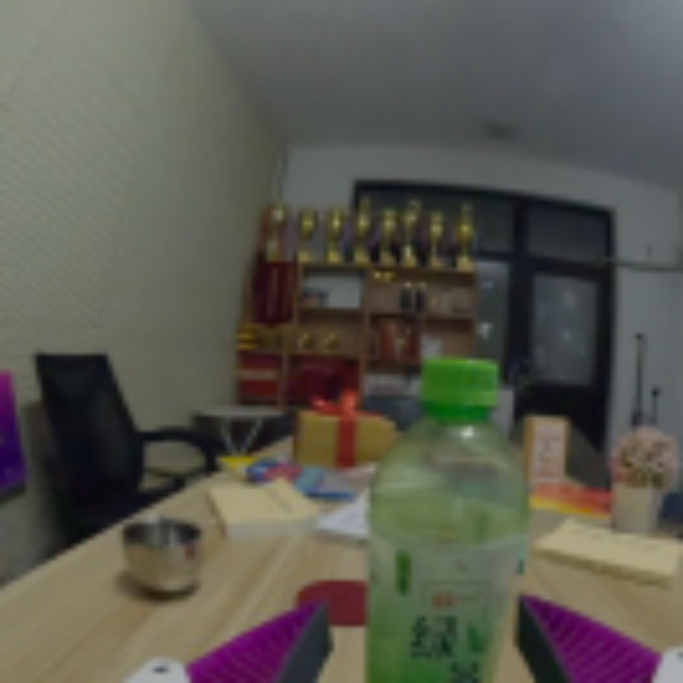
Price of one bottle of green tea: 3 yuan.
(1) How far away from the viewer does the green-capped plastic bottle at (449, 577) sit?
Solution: 0.12 m.
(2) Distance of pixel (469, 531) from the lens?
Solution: 0.12 m.
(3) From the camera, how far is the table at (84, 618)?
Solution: 0.27 m.
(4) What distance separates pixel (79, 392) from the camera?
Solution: 1.35 m.
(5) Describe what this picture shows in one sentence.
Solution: A gripper with purple fingers is facing a bottle of green tea on a wooden table, with a metal cup, notebooks, a gift box and flowers around it and a shelf of trophies in the background.
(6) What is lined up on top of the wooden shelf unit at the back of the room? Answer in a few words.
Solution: A row of gold trophies
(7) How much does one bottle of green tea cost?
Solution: One bottle of green tea costs 3 yuan.
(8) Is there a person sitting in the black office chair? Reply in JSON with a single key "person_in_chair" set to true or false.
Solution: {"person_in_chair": false}
